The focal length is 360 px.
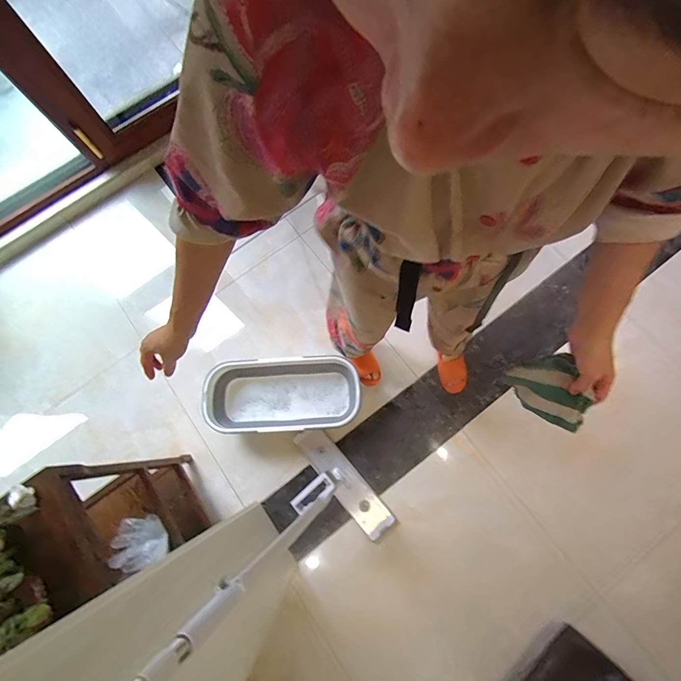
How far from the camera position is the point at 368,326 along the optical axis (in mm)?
846

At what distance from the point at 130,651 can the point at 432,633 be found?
101.3cm

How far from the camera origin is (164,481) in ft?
3.963

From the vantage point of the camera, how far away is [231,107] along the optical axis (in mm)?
261

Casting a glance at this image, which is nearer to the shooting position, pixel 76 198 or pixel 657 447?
pixel 657 447

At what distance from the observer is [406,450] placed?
4.267 feet

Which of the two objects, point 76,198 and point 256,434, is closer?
point 256,434

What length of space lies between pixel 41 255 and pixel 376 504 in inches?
64.44

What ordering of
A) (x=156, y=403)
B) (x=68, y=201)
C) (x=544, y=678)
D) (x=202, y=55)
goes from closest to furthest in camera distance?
(x=202, y=55) < (x=544, y=678) < (x=156, y=403) < (x=68, y=201)

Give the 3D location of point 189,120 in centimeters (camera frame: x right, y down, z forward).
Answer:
(-12.6, -18.2, 30.0)

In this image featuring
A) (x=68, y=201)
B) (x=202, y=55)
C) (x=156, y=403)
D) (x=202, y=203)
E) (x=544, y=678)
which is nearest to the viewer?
(x=202, y=55)

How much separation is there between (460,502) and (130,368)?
4.303ft

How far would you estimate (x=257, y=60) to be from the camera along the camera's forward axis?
218mm

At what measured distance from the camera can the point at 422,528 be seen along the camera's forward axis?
4.040 ft

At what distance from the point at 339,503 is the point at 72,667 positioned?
3.041 ft

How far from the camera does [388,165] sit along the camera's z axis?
0.891 feet

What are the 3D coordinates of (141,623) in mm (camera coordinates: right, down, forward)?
(-302, 428, 548)

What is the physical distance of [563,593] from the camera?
1.134m

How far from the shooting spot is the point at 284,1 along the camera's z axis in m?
0.192

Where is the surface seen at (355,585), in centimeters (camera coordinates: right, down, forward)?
(5.2, 82.0, 121.3)

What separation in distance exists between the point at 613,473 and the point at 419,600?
2.605 ft

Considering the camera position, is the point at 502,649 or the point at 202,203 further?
the point at 502,649

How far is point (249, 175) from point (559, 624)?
1474 millimetres
